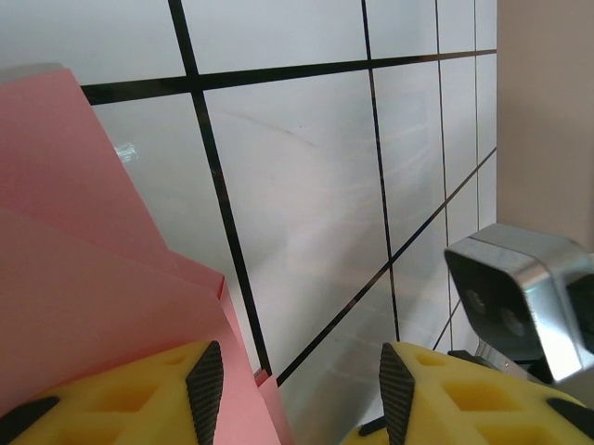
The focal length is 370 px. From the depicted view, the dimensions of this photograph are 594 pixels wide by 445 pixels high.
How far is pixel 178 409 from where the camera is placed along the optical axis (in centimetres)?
6.7

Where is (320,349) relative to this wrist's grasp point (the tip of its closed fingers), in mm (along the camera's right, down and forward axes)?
(9, 17, 56)

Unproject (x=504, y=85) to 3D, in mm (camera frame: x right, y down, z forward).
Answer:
(248, -165, 432)

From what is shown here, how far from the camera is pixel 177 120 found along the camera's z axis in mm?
91

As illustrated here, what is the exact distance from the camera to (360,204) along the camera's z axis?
0.550 ft

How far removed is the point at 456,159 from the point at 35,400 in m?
0.292

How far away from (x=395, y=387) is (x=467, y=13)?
0.305 metres

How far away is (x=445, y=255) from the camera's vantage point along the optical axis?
0.138 metres

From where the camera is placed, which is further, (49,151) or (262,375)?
(262,375)

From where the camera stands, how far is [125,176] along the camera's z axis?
3.17 inches

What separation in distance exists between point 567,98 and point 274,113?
0.441 meters

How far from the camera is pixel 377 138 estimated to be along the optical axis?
17.6 cm

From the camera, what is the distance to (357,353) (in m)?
0.176

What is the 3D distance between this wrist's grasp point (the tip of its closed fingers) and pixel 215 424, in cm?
2.8

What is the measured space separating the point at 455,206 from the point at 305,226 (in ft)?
0.656

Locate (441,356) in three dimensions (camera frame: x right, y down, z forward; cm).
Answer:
(3.2, 2.9, 8.0)

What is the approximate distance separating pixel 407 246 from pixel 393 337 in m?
0.054

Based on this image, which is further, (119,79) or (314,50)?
(314,50)

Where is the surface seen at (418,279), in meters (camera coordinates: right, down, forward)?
(0.079, 0.035, 0.235)

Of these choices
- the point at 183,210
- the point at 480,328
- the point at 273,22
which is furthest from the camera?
the point at 480,328

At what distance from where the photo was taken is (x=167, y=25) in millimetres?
87

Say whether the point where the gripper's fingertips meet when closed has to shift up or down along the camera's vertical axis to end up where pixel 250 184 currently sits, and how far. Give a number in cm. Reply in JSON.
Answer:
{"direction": "up", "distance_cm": 4.6}

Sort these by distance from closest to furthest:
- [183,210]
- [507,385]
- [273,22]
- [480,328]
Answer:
[507,385], [183,210], [273,22], [480,328]

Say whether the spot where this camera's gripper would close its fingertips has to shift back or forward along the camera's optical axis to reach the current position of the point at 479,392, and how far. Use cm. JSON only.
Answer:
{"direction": "back", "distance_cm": 2.3}

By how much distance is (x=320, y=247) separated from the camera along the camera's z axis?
0.474 feet

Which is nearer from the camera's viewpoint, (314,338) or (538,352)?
(538,352)

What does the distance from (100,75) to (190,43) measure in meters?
0.026
